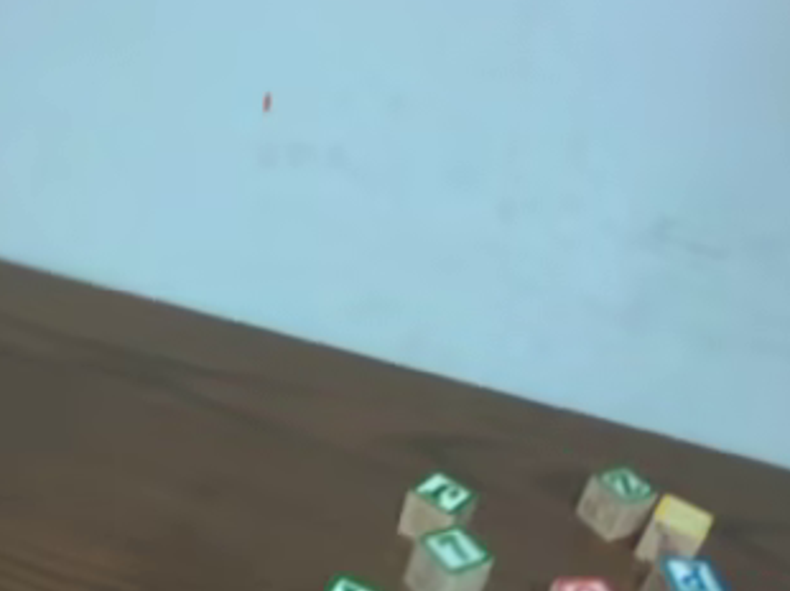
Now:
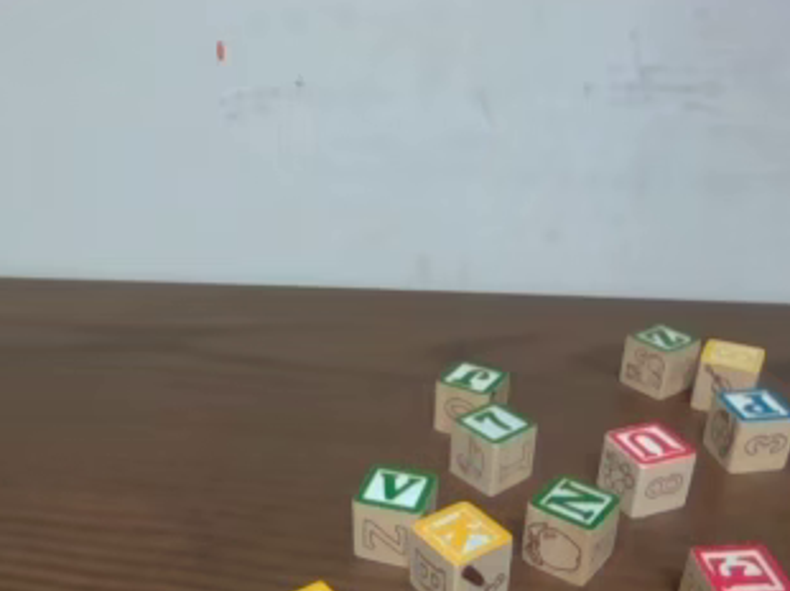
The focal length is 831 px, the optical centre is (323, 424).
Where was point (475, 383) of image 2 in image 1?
[444, 500]
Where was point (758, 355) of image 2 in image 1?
[706, 521]
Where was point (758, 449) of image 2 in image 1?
out of view
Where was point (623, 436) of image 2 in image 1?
[568, 589]
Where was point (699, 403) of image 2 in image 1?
[643, 554]
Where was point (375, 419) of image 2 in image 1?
[344, 507]
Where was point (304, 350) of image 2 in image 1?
[288, 413]
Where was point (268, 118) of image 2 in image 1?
[300, 176]
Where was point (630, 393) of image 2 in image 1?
[583, 527]
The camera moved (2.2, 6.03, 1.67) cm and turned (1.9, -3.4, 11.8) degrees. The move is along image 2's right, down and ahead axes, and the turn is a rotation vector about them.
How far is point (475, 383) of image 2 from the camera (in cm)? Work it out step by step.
In image 1: (444, 500)
Lens distortion: small
Without the rotation = (444, 500) rotated by (-1.9, 3.4, -11.8) degrees = (511, 497)
Disparity in y = 497 - 383 = 114 px
Pixels from centre = 497 - 424 = 73 px
Depth = (focal length * move down - pixels from centre * move ahead) / disparity = (831 * 6.03 - 73 * 1.67) / 114 = (5010.93 - 121.91) / 114 = 4889.02 / 114 = 42.9 cm
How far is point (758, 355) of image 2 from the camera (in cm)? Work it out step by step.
In image 1: (706, 521)
Lens distortion: small
Without the rotation = (706, 521) rotated by (-1.9, 3.4, -11.8) degrees = (784, 464)
Disparity in y = 464 - 355 = 109 px
Pixels from centre = 464 - 424 = 40 px
Depth = (focal length * move down - pixels from centre * move ahead) / disparity = (831 * 6.03 - 40 * 1.67) / 109 = (5010.93 - 66.8) / 109 = 4944.13 / 109 = 45.4 cm
